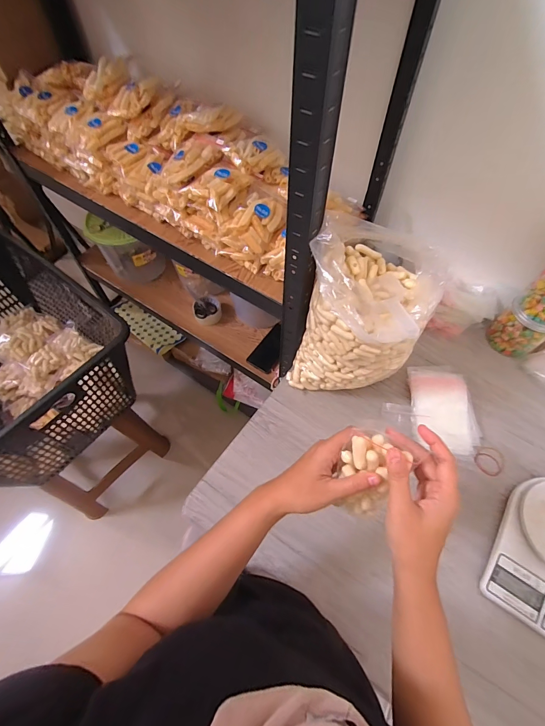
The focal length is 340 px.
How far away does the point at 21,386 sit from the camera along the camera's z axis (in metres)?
0.923

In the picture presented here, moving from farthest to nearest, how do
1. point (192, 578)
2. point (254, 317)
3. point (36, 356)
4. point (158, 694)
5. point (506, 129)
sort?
point (254, 317) > point (36, 356) > point (506, 129) > point (192, 578) > point (158, 694)

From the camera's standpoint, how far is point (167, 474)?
1433 mm

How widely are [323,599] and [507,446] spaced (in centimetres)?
42.2

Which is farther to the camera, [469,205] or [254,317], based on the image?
[254,317]

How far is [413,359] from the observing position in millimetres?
720

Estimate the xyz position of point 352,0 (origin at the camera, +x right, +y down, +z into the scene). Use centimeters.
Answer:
(7.0, -31.7, 29.4)

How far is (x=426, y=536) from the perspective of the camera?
0.291 meters

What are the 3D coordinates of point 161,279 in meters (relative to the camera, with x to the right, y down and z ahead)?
(-0.413, -0.311, 1.248)

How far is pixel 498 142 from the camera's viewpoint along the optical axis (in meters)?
0.559

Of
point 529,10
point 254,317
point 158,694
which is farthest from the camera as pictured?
point 254,317

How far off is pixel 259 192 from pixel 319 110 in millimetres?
347

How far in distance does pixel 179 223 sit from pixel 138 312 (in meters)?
0.867

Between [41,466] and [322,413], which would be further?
[41,466]

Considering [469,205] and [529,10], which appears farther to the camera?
[469,205]

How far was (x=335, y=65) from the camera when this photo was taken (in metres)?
0.321

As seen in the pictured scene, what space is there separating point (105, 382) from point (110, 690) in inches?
25.11

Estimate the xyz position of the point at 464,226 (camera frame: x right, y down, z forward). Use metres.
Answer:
(0.390, -0.277, 0.680)

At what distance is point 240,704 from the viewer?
0.672ft

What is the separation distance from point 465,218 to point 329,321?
0.413 metres

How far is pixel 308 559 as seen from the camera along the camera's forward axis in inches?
20.53

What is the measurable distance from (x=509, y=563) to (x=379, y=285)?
0.456 meters

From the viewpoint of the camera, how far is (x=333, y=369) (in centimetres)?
56.5
